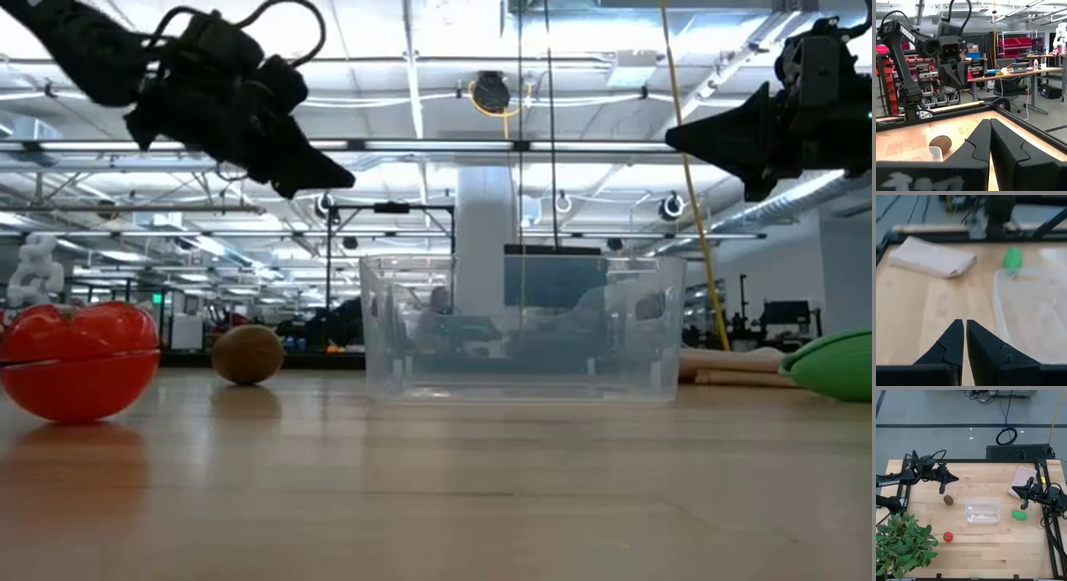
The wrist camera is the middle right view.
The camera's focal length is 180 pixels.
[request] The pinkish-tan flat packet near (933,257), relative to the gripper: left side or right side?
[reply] left
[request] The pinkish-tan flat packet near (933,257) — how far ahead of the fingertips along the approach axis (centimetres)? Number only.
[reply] 43.7
